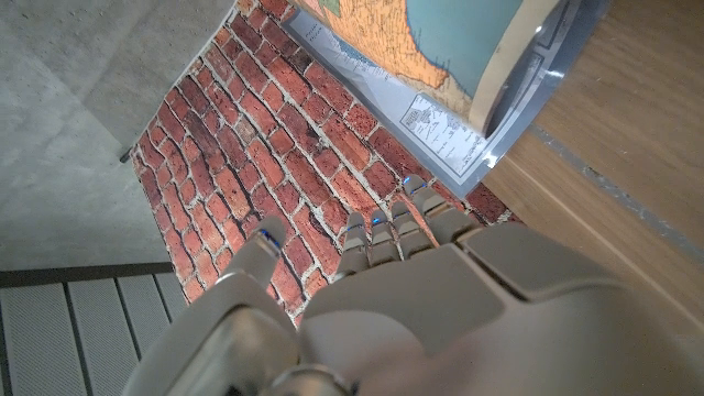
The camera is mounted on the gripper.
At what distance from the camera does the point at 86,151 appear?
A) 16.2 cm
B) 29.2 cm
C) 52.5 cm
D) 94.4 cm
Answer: D
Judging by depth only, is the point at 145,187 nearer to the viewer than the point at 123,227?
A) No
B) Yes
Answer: B
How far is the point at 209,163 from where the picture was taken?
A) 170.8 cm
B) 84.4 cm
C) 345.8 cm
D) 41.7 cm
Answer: B
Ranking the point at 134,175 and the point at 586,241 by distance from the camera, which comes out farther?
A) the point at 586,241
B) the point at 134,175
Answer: B
